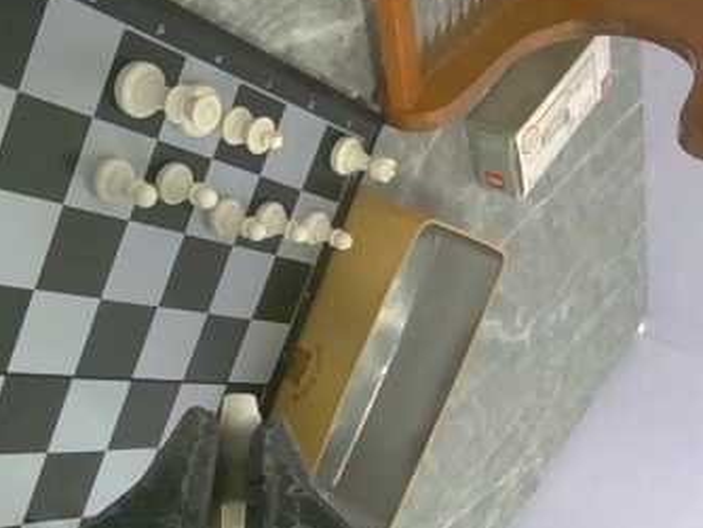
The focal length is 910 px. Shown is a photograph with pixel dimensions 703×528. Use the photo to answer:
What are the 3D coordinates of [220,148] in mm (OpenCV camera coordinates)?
(-53, -46, 362)

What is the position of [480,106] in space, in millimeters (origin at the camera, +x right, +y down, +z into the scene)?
(74, -92, 549)

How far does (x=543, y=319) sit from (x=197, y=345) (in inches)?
17.23

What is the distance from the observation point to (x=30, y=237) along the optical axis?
30.3cm

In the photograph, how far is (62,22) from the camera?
285mm

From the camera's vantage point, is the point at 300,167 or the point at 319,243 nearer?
the point at 300,167

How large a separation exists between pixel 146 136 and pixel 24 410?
111 mm

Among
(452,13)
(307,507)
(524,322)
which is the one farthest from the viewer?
(524,322)

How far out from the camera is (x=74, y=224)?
1.039ft

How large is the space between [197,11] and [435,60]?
0.505ft

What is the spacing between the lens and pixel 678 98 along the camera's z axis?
740 millimetres

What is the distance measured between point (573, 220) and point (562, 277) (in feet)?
0.18

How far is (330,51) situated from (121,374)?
17.5 cm

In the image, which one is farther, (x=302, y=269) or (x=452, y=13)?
(x=452, y=13)

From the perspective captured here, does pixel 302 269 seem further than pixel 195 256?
Yes

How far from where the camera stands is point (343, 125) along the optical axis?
0.42 m

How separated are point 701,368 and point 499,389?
37.8cm

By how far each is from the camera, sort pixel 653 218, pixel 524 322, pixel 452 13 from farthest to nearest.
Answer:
pixel 653 218 → pixel 524 322 → pixel 452 13

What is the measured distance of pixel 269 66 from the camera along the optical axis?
0.37m

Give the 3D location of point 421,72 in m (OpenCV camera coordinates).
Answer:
(0.033, -0.094, 0.459)

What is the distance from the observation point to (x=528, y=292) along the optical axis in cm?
71.8

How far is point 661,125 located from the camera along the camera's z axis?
776 mm

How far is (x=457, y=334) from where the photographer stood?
54.7 centimetres
